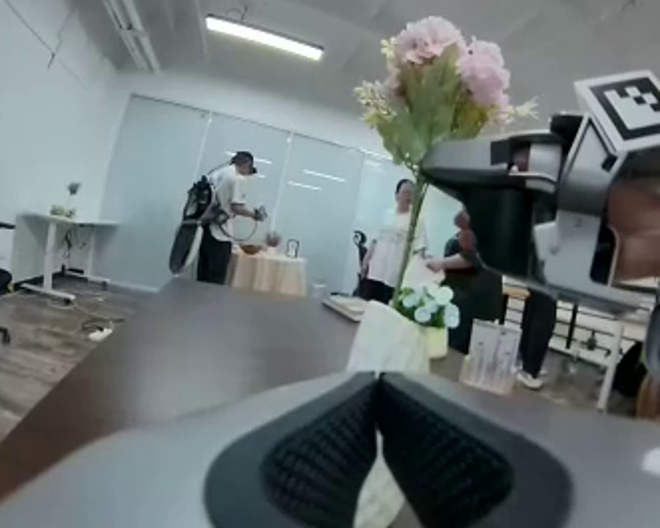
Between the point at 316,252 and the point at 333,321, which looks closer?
the point at 333,321

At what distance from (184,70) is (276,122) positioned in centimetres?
140.4

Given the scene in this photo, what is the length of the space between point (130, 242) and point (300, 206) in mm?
2156

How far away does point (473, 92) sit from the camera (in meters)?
0.195

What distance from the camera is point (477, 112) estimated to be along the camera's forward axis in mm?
203

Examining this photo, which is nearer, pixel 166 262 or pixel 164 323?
pixel 164 323

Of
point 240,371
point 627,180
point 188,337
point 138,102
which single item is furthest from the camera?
point 138,102

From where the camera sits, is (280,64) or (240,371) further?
(280,64)

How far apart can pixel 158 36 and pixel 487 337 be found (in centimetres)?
475.1

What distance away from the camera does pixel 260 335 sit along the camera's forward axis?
2.296 ft

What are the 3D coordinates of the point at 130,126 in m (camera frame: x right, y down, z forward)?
(-2.515, -1.610, 3.190)

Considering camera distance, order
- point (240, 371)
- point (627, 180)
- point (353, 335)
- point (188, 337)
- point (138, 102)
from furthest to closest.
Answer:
point (138, 102), point (353, 335), point (188, 337), point (240, 371), point (627, 180)

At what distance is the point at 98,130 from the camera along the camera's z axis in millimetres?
2842

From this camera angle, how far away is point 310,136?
380.1 centimetres

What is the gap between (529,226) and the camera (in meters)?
0.185

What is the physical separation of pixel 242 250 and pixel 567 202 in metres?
2.943

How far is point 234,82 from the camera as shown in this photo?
3.467 m

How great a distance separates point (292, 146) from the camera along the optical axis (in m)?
3.759

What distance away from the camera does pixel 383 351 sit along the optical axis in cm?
20.7

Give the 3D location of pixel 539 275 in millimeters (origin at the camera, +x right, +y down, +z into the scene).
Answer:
(142, 12, 177)

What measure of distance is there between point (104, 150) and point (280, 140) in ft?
7.161

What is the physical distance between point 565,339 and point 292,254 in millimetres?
3521

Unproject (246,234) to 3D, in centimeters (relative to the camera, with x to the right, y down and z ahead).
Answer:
(-104.7, -35.9, 371.9)
